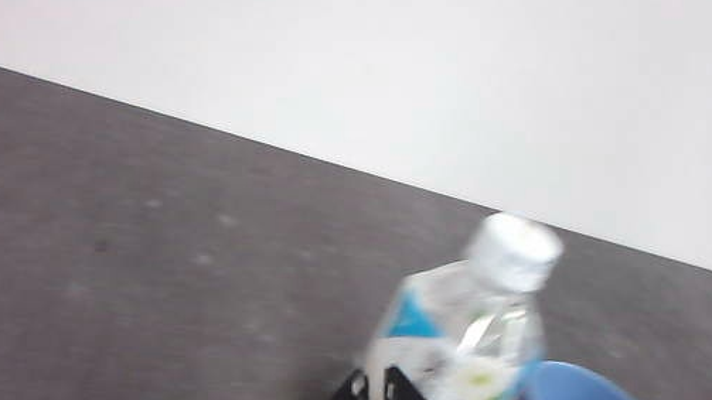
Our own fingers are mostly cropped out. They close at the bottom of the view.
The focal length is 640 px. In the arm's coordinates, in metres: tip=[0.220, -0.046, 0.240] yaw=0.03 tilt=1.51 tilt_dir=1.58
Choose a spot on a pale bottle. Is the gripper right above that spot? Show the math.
Pale bottle: pixel (459, 346)
Spot straight below the gripper: below the image
Gap right in the image ≈ 0.051 m
Gap up in the image ≈ 0.110 m
Image right, in the arm's axes = (cos(yaw), sin(yaw)) = (cos(0.03), sin(0.03)) = (1.000, 0.030)
Image up, in the arm's axes = (-sin(yaw), cos(yaw)) = (-0.030, 1.000)
Move = gap right * image right + gap up * image up = 0.051 * (1.000, 0.030) + 0.110 * (-0.030, 1.000) = (0.048, 0.112) m
New position = tip + move = (0.220, -0.046) + (0.048, 0.112) = (0.268, 0.066) m
Length of the move = sqrt(0.048^2 + 0.112^2) = 0.122 m
Lined up (within 0.02 m)? 0.122 >= 0.02, so no
